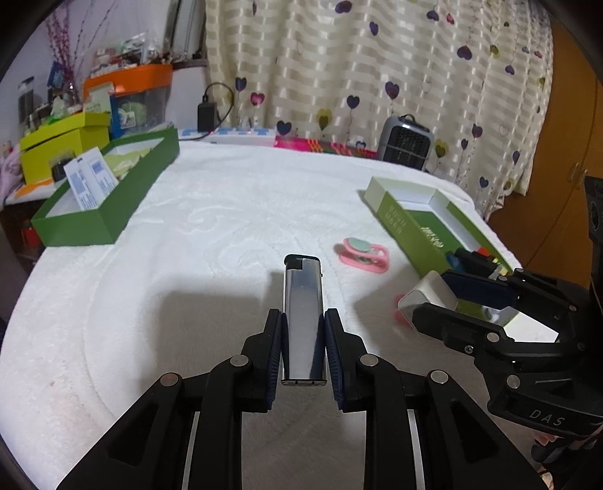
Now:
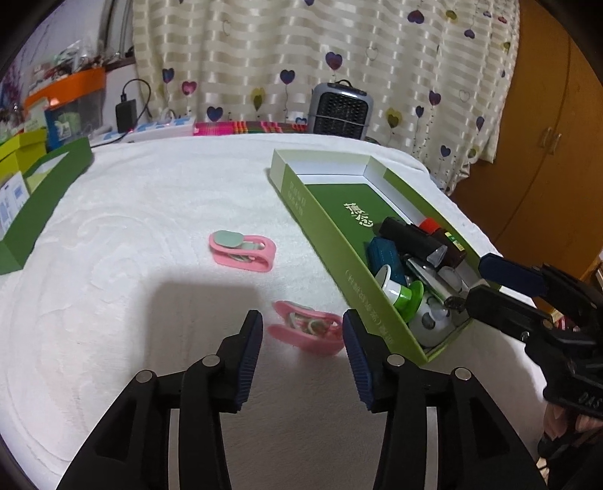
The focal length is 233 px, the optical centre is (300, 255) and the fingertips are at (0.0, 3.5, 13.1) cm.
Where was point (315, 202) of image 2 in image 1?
[417, 225]
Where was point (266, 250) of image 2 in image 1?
[385, 256]
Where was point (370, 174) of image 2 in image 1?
[434, 204]
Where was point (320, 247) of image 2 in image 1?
[416, 259]
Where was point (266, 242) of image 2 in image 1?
[385, 250]
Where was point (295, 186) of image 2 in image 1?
[395, 210]
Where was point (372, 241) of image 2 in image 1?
[447, 259]
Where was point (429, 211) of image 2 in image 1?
[483, 241]
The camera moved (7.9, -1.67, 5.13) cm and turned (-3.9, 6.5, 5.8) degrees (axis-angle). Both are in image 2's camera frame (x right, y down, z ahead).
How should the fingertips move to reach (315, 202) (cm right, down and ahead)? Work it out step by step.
Match in image 1: (417, 225)
Lens distortion: too large to triangulate
Depth by eye ≈ 17.7 cm
Right of the camera = (x - centre x) · depth / focal length = (315 - 300) · 17.7 / 233 = 1.1 cm
Down from the camera = (y - centre y) · depth / focal length = (202 - 255) · 17.7 / 233 = -4.0 cm
From the fingertips = (right, down, depth) - fingertips = (1.1, -4.0, 17.7) - (0.0, 3.5, 13.1) = (1.1, -7.5, 4.6) cm
Is that point where the fingertips would close? no
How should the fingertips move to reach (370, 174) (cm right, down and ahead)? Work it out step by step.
Match in image 1: (434, 204)
Lens distortion: too large to triangulate
Depth by eye ≈ 30.0 cm
Right of the camera ≈ 9.7 cm
Down from the camera ≈ -11.4 cm
From the fingertips = (right, down, depth) - fingertips = (9.7, -11.4, 30.0) - (0.0, 3.5, 13.1) = (9.7, -14.9, 16.9) cm
Is that point where the fingertips would close? no
